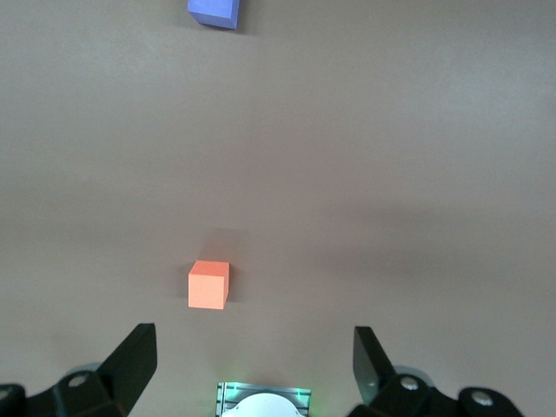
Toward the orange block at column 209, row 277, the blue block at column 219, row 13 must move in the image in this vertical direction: down.
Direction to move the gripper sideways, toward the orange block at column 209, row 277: left.
